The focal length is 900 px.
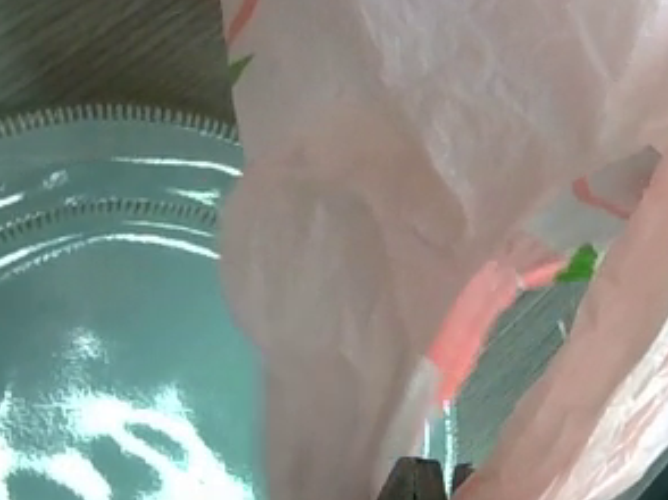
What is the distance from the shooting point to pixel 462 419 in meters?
0.343

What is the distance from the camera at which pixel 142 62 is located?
287 millimetres

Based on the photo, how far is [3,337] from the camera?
0.863 feet

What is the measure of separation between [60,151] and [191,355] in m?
0.071

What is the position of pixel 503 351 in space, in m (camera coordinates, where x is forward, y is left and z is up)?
(0.352, -0.068, -0.040)

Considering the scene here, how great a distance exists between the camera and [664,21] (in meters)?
0.115

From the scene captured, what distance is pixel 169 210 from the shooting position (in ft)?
0.917

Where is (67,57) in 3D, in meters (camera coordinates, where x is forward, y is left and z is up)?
(0.277, 0.075, 0.054)

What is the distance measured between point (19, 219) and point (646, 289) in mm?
200

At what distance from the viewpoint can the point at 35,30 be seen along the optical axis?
273 mm

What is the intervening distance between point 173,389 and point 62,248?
0.053 m

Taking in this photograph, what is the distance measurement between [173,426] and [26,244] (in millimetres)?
69

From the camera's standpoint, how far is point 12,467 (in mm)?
264

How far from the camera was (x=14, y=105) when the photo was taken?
0.271 meters

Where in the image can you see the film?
(485, 92)
